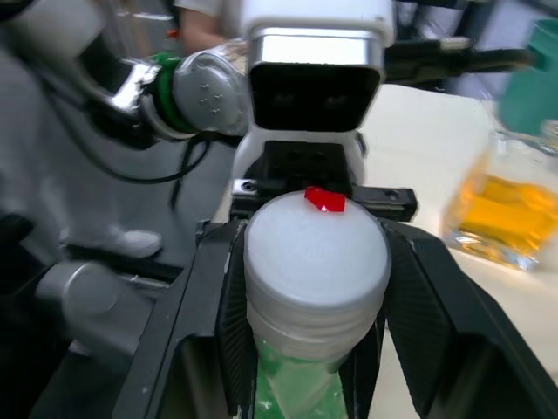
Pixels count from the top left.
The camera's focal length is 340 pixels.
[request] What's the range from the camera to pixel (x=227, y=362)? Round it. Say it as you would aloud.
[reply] six centimetres
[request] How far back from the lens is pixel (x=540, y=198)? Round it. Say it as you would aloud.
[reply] twenty-nine centimetres
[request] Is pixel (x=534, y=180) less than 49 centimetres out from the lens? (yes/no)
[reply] yes
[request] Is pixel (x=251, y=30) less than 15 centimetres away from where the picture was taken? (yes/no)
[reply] yes
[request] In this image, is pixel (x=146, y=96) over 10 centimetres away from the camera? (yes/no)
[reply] yes
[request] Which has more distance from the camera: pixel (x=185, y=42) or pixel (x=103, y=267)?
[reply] pixel (x=185, y=42)
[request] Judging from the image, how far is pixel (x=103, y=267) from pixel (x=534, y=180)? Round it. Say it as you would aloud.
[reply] forty-eight centimetres
